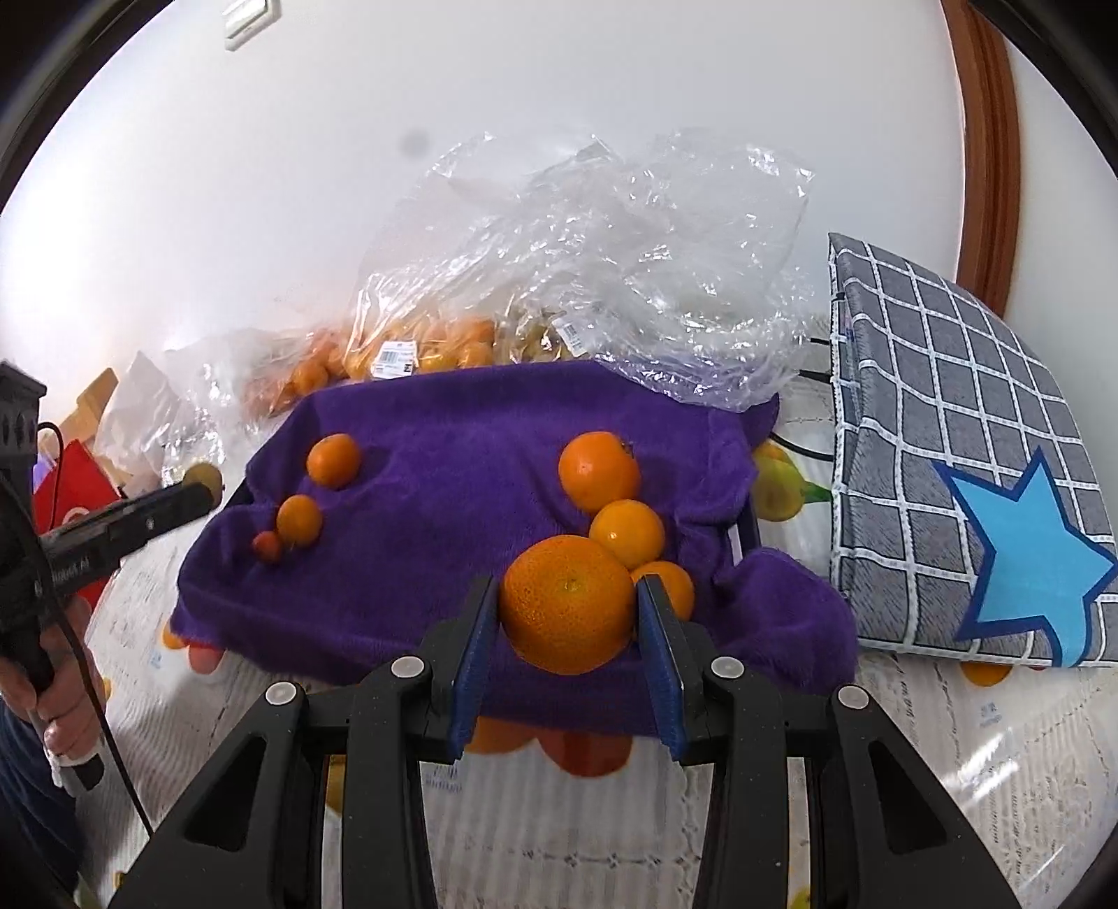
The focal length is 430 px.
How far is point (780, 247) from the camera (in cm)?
20.4
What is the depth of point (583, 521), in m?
0.219
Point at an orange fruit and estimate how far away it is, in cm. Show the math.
Position in the image: (568, 610)
Endpoints: (506, 633), (629, 576)
Apparent span = √((629 − 506)² + (633 − 576)²) = 136 px
Physical span ≈ 3.6 cm
Depth = focal length × physical span / apparent span = 430 × 3.6 / 136 = 11.4 cm
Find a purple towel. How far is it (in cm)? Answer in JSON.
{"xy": [455, 487], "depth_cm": 25.7}
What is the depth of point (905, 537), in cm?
15.9
